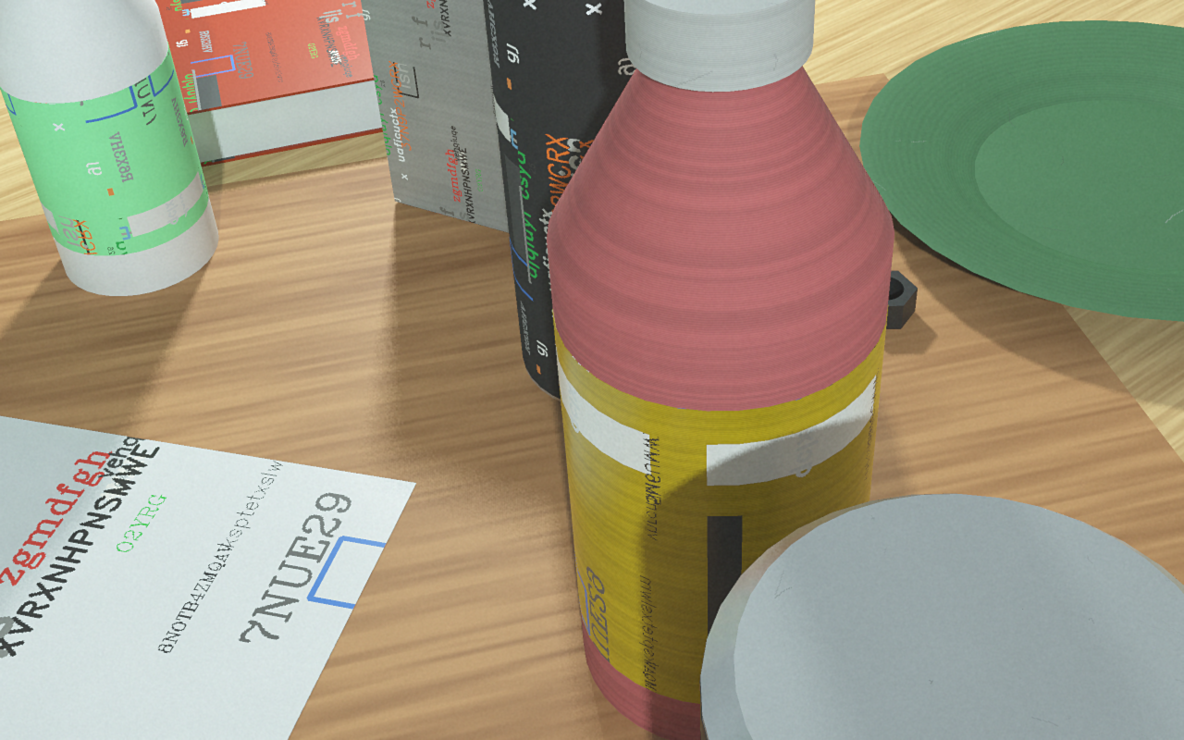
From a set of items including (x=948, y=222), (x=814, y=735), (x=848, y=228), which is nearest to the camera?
(x=814, y=735)

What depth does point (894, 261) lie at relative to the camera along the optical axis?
17.24 inches

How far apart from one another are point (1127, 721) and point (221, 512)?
0.840 ft

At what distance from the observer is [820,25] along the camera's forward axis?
550 mm

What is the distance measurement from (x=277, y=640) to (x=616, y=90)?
0.482 ft

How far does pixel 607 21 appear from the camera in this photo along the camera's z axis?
1.034ft

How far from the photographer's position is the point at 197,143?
0.495 metres

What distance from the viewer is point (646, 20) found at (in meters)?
0.227

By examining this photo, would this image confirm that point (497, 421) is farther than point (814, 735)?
Yes

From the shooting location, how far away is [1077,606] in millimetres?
182

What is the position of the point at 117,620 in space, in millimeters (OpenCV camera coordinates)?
(-111, 59, 349)

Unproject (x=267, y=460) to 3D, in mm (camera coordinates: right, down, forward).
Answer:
(-84, 23, 388)

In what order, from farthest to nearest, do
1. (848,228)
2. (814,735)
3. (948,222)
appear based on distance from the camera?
(948,222)
(848,228)
(814,735)

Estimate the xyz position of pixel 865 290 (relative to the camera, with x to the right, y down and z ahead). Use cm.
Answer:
(4.5, -1.3, 24.7)

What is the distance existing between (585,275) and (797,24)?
5.4 cm

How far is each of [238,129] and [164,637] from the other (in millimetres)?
209

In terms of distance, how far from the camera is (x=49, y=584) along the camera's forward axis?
0.359 meters

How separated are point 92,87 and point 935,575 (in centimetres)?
29.7

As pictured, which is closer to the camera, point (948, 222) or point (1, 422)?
point (1, 422)

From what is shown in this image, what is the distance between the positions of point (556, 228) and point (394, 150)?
8.35 inches

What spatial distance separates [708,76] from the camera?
22.7cm

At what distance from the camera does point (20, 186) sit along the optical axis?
496 mm
